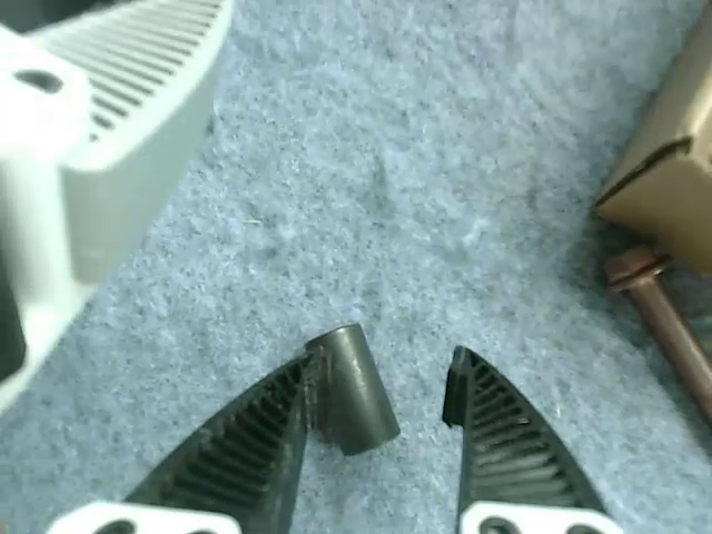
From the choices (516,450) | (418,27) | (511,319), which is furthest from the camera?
(418,27)

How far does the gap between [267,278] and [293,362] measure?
5.3cm

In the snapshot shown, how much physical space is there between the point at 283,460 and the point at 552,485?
0.046 metres

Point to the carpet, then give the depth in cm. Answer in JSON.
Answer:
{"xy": [445, 166], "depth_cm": 16.7}

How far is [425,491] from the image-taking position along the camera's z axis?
0.148 metres

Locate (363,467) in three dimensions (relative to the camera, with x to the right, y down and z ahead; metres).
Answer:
(-0.002, 0.060, 0.150)

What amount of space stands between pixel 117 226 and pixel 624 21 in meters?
0.184

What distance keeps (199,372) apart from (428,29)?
0.140 meters

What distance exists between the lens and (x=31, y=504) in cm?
15.1

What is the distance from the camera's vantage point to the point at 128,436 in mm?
154

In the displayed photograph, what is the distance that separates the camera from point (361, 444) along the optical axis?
0.451 ft

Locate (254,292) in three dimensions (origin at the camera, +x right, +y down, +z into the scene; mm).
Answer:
(-37, 8, 161)

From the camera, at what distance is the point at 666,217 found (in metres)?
0.139

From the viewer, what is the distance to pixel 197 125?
0.077 m

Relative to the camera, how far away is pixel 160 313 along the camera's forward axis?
0.528 ft

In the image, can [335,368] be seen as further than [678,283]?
No

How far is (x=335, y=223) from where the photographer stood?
165 millimetres

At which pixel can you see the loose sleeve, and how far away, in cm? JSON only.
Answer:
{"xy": [353, 389], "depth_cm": 13.5}
